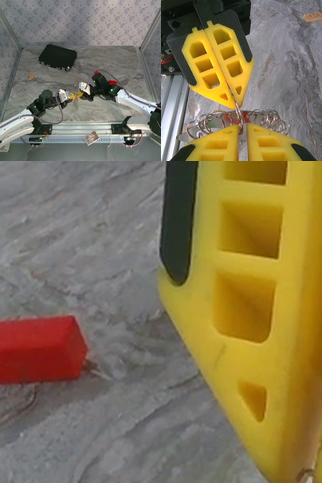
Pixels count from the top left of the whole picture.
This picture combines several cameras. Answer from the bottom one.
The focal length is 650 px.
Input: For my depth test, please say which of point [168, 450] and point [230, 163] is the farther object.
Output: point [168, 450]
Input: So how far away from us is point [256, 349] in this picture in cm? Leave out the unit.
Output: 9.7
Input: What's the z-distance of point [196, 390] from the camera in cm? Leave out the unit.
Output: 38.3
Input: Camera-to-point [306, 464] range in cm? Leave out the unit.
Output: 9.9
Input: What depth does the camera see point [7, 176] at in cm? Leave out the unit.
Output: 69.5
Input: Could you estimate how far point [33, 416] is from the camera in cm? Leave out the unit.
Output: 40.0
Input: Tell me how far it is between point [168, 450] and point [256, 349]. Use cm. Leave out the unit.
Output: 26.3
